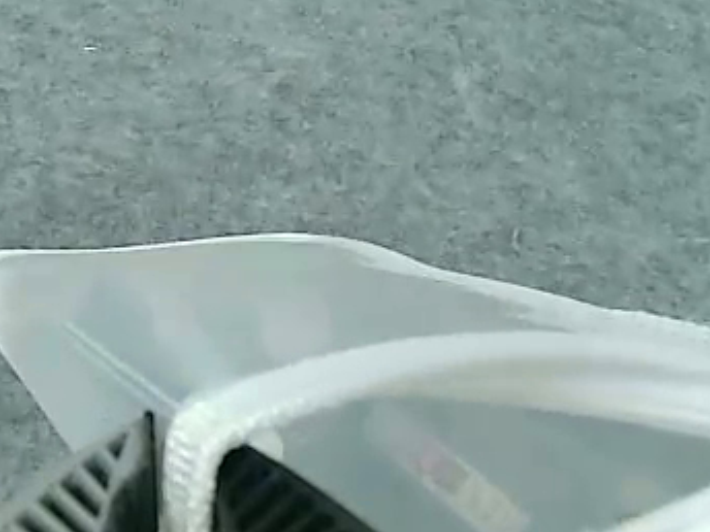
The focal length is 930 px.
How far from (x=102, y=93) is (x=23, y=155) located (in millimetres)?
46

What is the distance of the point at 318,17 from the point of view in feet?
1.456

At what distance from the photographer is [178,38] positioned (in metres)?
0.417

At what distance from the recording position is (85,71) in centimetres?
39.4

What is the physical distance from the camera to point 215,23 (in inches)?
16.81

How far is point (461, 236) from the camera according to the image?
396 mm

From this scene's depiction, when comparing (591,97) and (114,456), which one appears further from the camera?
(591,97)

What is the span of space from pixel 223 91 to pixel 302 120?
3.6 cm

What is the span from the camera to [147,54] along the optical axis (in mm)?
407

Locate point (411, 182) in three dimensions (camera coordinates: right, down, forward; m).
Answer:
(0.024, -0.035, 0.405)

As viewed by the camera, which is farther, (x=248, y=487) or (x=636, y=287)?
(x=636, y=287)

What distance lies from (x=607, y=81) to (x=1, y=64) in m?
0.279

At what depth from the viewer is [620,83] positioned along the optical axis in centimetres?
46.9

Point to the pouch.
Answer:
(424, 399)

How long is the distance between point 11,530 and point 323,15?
0.377 meters

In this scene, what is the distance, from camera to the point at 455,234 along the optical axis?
39.6 centimetres

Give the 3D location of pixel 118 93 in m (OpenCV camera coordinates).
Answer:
(-0.099, -0.072, 0.391)
